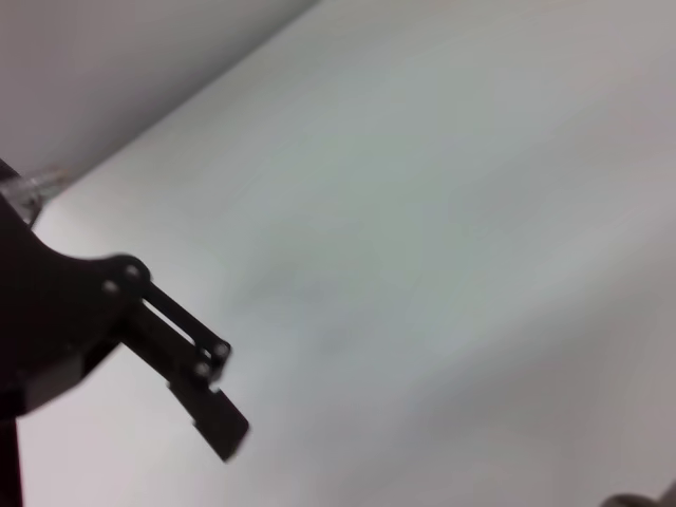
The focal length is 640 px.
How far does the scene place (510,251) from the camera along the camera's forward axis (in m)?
0.339

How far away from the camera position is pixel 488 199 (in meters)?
0.368

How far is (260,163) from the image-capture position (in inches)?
18.95

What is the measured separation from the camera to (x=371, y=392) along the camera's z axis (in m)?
0.327

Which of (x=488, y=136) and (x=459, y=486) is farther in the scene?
(x=488, y=136)

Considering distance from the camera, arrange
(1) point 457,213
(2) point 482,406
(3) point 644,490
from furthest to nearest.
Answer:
1. (1) point 457,213
2. (2) point 482,406
3. (3) point 644,490

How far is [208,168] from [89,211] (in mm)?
115

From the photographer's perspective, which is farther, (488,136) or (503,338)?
(488,136)

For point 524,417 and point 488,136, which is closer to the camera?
point 524,417

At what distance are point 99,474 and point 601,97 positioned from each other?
1.195ft

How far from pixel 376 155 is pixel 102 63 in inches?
11.71

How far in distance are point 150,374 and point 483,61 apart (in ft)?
0.994

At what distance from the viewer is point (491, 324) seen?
320 millimetres

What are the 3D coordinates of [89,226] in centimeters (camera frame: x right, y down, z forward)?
(-20.7, -2.4, 52.5)

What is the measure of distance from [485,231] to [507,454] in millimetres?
124

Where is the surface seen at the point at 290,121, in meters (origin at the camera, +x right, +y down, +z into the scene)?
(-0.041, -0.104, 0.496)

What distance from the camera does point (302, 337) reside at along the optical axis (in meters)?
0.369

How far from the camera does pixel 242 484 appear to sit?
1.082 feet

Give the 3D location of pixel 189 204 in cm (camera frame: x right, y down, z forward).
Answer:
(-11.7, -4.0, 48.8)

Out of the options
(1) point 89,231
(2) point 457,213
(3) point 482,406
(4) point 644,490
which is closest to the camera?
(4) point 644,490

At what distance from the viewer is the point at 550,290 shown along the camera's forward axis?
31.5 cm

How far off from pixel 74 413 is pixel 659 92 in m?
0.398

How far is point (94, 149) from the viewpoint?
0.618 meters
